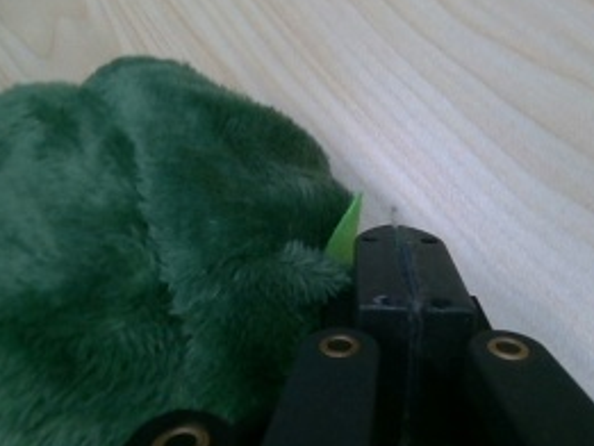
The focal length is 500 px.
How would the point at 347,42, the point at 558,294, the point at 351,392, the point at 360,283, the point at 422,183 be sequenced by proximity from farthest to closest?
1. the point at 347,42
2. the point at 422,183
3. the point at 558,294
4. the point at 360,283
5. the point at 351,392

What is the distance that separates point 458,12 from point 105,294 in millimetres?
150

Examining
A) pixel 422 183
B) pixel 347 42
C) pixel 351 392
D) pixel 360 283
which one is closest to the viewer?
pixel 351 392

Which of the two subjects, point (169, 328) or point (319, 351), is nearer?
point (319, 351)

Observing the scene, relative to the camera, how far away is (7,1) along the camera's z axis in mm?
239

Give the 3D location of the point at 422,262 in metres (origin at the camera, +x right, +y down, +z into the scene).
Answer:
(0.023, 0.007, 0.089)

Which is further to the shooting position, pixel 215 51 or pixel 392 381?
pixel 215 51

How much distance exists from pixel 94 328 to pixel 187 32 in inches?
5.76

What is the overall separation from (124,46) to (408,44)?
114mm

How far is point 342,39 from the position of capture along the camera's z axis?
18.1 centimetres

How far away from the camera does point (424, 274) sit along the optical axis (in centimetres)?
8.5

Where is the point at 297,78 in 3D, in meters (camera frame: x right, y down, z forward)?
(0.000, -0.052, 0.179)

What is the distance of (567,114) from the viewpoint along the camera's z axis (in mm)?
147

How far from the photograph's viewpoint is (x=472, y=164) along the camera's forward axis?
0.15 metres

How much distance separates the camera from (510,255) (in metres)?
0.13

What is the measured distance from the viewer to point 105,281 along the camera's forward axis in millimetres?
106

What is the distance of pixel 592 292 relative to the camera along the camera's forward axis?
0.410 ft

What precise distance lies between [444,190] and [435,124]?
0.95 inches

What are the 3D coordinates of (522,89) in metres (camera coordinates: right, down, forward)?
(0.073, -0.043, 0.155)

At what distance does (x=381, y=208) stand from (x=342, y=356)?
88 mm

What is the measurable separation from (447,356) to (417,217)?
7.6cm

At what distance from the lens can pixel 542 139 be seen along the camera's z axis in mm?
146
